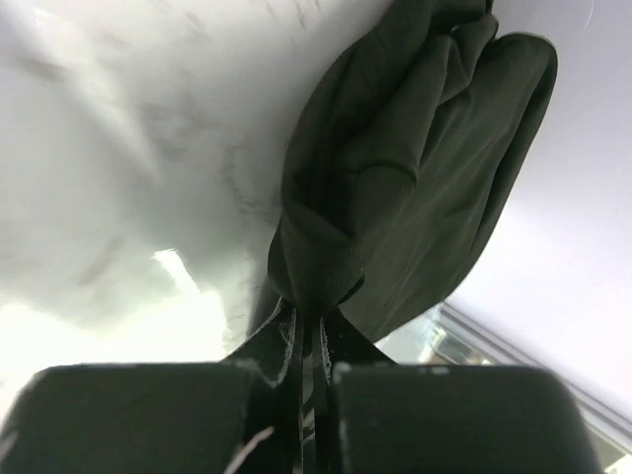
**If you measured straight from pixel column 521, row 25 to pixel column 413, row 276 with a ruler, what would you get? Roughly is fine.**
18cm

**please estimate depth for pixel column 137, row 272
Roughly is fine.**
12cm

**I want to know how far pixel column 521, row 25 is from the camera. Roughly is fine.**
25cm

**Figure out whether pixel column 455, row 30 or pixel column 413, row 276 is nearer the camera.**
pixel column 455, row 30

**So how far away from us is pixel column 323, row 33 in this picture? Roughly is fine.**
13cm

**what is distance of pixel column 405, row 58 to the camera
Roughly is fine.**
15cm

**How far away does pixel column 566, row 442 sit from the point where this was shot? Roughly is fine.**
3cm

